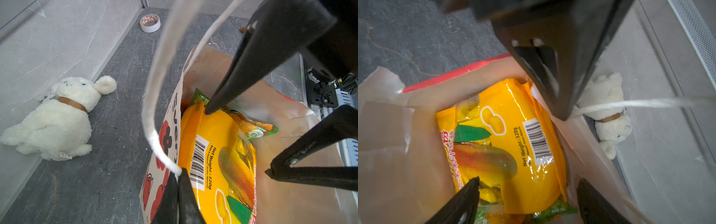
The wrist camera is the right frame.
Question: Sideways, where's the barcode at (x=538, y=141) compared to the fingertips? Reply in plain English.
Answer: To line the gripper up with the barcode at (x=538, y=141), it needs to move 10 mm to the right.

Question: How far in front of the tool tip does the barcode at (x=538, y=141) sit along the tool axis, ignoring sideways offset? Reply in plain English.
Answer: The approach-axis offset between the TCP and the barcode at (x=538, y=141) is 39 mm.

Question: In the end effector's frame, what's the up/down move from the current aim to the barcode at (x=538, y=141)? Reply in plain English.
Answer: Measured in the wrist cam image, the barcode at (x=538, y=141)'s vertical distance from the end effector's aim line is 6 mm up.

